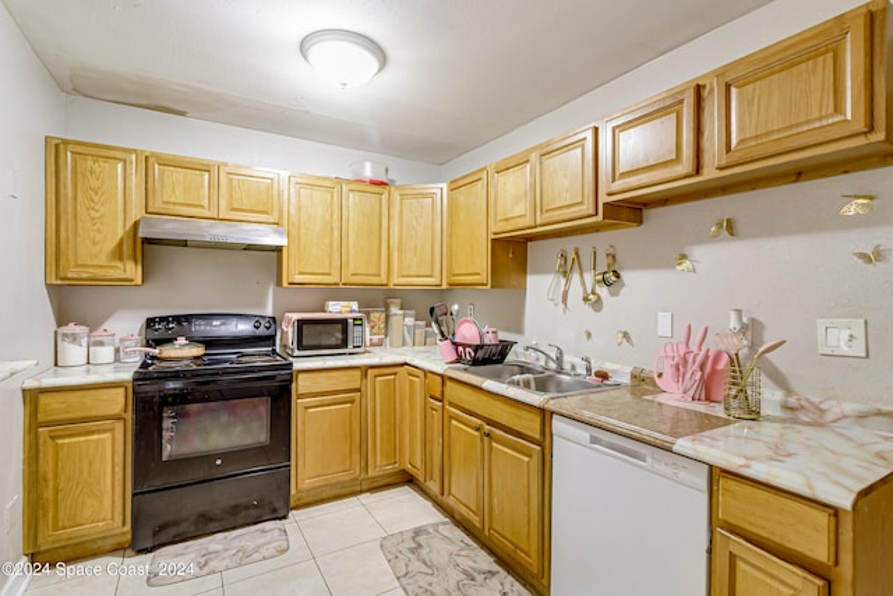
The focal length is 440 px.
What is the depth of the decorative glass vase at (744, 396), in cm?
156.2
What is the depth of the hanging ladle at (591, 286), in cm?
243.7
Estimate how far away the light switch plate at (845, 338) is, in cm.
146.9
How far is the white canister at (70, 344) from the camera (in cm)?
233.2
